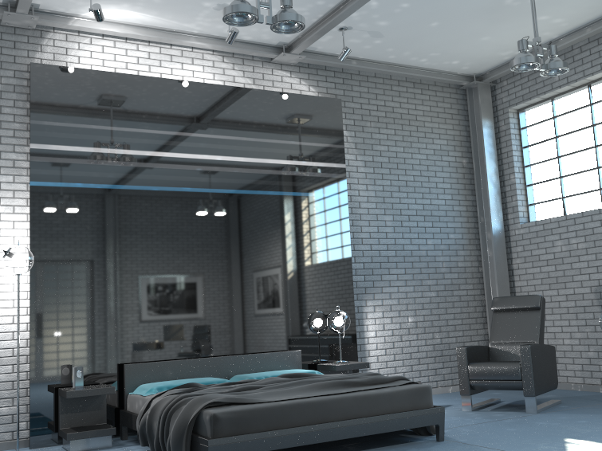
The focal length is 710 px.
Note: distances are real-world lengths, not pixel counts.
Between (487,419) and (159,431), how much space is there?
2946mm

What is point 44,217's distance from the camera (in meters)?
6.50

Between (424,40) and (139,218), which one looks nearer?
(139,218)

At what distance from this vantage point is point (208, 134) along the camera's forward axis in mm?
7385

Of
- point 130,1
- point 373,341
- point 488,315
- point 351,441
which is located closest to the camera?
point 351,441

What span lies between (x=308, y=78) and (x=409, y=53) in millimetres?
1223

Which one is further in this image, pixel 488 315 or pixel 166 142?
pixel 488 315

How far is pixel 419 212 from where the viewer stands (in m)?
8.73

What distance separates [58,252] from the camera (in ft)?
21.4

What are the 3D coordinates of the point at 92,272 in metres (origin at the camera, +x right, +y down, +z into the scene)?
(-1.95, 0.43, 6.64)

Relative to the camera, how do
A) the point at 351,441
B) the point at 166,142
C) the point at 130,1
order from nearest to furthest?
the point at 351,441
the point at 130,1
the point at 166,142

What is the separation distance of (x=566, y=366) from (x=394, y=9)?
4494mm

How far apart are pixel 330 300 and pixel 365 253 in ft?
2.66

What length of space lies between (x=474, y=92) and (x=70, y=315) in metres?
5.80

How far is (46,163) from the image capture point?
658cm

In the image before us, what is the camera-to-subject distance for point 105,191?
6.80 m

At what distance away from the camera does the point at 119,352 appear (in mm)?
6651

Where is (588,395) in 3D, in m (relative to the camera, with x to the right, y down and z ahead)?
(3.07, 1.82, 7.53)

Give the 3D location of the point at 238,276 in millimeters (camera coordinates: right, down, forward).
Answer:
(-641, 530, 7320)

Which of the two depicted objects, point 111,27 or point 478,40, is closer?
point 111,27

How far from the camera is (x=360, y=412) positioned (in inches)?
201

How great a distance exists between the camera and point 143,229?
22.7 feet

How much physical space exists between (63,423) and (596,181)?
20.2 ft
